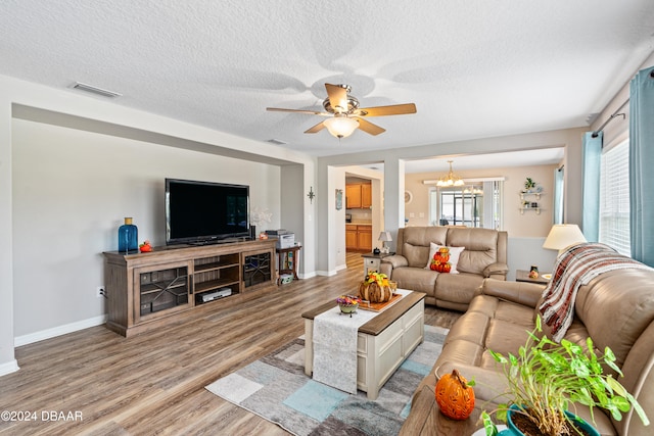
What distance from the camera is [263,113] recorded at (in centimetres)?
348

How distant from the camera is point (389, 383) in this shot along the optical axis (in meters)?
2.33

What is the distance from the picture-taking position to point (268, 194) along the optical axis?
19.3 ft

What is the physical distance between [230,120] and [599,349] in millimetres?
3755

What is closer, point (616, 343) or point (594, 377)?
point (594, 377)

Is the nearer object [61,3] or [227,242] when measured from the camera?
[61,3]

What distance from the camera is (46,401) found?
7.02 ft

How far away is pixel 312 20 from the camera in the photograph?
1816 mm

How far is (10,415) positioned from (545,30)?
13.6 feet

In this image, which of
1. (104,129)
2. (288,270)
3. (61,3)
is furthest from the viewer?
(288,270)

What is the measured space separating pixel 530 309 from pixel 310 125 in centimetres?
304

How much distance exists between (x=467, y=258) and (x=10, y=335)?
4.85m

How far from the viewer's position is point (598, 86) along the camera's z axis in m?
2.74

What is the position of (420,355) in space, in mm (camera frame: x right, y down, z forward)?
(830, 1224, 2773)

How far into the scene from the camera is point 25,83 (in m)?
2.60

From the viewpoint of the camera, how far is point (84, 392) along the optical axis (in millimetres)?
2242

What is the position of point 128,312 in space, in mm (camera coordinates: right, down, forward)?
(-2033, 972, 3195)

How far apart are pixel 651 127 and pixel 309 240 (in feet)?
16.0

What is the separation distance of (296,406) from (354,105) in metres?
2.32

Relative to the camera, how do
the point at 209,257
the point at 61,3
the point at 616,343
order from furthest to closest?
the point at 209,257 → the point at 61,3 → the point at 616,343

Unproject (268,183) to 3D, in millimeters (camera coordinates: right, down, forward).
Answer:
(-1105, -653, 5875)

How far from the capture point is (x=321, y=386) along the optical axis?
7.51 feet

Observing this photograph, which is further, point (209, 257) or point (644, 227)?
point (209, 257)
